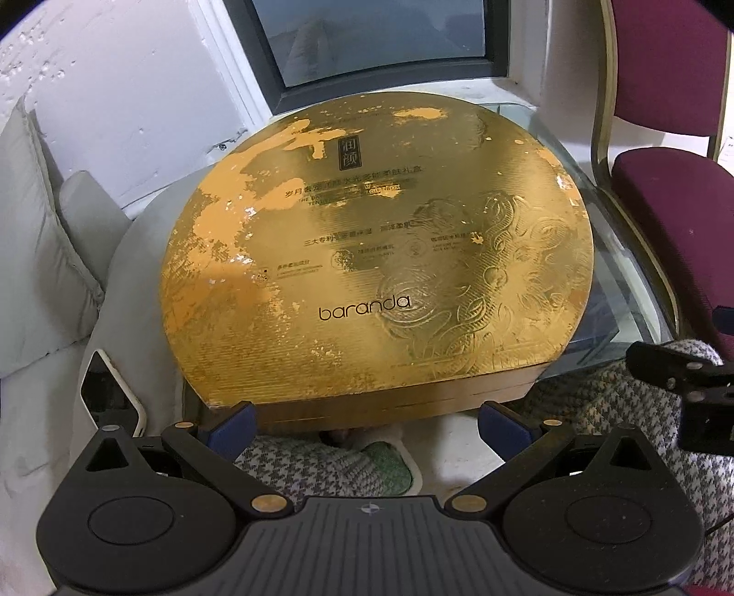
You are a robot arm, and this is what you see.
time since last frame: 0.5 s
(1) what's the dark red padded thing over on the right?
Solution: it's a chair with a padded seat and back.
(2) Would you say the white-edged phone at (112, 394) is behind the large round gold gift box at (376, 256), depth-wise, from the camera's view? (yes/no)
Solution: yes
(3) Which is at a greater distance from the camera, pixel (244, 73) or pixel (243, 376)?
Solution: Of pixel (244, 73) and pixel (243, 376), the one sitting further away is pixel (244, 73).
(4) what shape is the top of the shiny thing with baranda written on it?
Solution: round with a flat bottom edge
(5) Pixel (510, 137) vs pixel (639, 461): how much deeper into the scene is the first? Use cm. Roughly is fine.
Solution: With pixel (639, 461) set to zero depth, pixel (510, 137) sits at 20 centimetres.
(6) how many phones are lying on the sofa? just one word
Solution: one
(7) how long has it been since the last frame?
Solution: it's been 0.5 s since the last frame.
